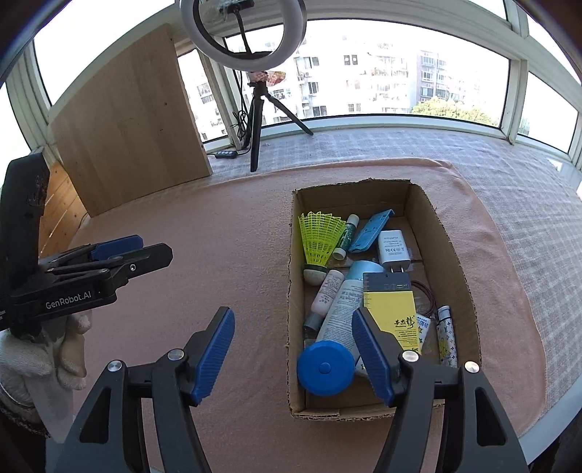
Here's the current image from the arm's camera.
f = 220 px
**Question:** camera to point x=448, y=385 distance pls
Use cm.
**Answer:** 5.6 centimeters

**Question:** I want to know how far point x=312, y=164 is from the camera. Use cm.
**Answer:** 43.1 centimeters

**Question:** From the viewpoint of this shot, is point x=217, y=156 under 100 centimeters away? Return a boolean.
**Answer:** true

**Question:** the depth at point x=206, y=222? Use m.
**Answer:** 0.385 meters

